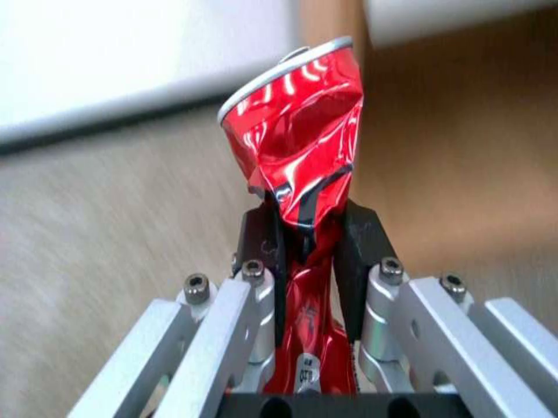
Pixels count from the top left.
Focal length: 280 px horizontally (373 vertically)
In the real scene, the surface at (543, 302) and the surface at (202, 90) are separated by 567 mm, point to point.
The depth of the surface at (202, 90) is 558 mm.
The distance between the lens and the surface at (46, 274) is 509 mm.
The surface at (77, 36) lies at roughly 489 mm from the camera.
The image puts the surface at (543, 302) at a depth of 310 mm.
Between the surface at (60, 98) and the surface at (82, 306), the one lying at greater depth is the surface at (60, 98).
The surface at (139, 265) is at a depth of 489 mm.
